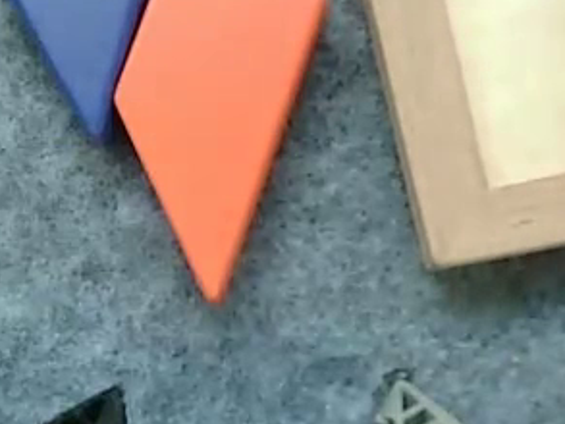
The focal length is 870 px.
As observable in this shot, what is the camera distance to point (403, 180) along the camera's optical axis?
0.437 feet

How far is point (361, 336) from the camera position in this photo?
0.425 feet

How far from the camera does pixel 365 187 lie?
133 millimetres

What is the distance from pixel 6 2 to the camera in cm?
13.9

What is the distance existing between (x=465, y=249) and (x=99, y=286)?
0.054m

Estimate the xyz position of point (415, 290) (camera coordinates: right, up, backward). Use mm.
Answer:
(19, -11, -130)

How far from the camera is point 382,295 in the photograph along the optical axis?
130 millimetres

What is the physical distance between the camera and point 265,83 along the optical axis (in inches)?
4.94

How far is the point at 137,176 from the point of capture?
134 mm

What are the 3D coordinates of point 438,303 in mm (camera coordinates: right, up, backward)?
(22, -13, -130)

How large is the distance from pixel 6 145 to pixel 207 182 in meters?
0.036

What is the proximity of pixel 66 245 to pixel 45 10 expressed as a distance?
0.116 ft

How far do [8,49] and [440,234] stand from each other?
73 millimetres

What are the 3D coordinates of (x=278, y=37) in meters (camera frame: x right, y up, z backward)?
(-0.001, 0.024, -0.126)

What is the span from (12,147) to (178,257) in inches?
1.27

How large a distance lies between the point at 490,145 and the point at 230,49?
39mm

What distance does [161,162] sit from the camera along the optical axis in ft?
0.406

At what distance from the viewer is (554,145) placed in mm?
130
